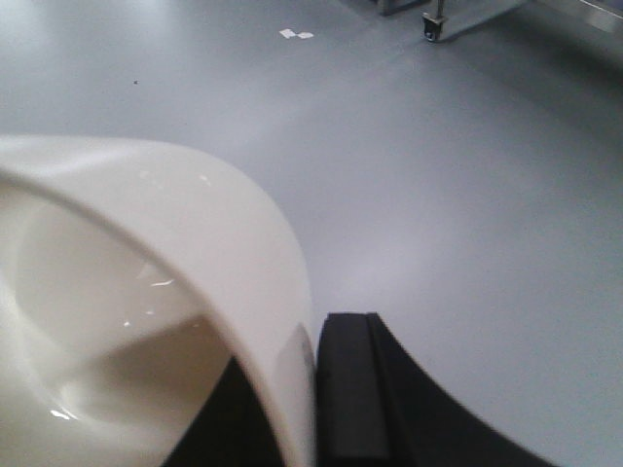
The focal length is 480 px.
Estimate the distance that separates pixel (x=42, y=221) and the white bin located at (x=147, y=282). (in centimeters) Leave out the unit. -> 3.5
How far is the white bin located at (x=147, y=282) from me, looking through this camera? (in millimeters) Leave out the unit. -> 155
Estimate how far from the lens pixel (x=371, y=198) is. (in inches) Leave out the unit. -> 55.8
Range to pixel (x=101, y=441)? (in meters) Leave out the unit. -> 0.146
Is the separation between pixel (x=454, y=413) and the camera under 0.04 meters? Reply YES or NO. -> NO
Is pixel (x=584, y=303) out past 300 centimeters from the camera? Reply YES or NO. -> NO
